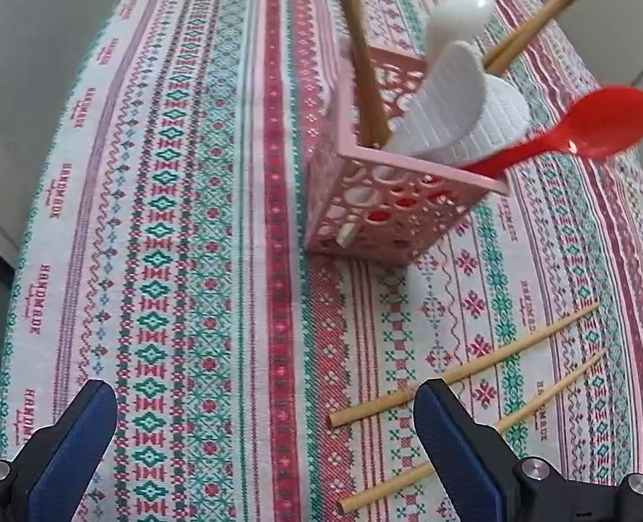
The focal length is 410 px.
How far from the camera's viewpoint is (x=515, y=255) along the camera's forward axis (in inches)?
11.02

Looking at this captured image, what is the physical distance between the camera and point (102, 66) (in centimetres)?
26.9

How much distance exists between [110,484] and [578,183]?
43.0 cm

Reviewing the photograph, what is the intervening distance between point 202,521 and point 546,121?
0.445 meters

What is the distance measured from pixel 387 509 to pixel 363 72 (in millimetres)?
221

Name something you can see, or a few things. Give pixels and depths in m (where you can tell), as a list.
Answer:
- white spoon [461,11]: 0.160 m
- white rice paddle [448,95]: 0.164 m
- pink perforated utensil holder [394,202]: 0.188 m
- red spoon [609,122]
- patterned tablecloth [173,289]: 0.215 m

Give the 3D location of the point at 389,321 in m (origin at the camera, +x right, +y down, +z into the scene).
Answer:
(0.040, 0.035, 0.238)

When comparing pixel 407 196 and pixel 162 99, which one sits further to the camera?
pixel 162 99

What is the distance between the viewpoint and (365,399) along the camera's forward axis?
217mm

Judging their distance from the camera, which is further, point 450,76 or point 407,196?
point 407,196

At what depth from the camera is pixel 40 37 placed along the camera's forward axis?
445 mm

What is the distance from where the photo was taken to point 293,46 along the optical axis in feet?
1.059

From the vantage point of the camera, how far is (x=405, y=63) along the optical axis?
18.8cm

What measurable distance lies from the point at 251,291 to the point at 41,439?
0.158 metres

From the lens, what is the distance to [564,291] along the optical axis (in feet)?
0.919

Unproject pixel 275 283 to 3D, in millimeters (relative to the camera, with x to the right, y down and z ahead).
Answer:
(-26, 13, 231)

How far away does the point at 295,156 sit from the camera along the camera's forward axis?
26.7 centimetres

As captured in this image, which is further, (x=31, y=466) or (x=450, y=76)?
(x=450, y=76)
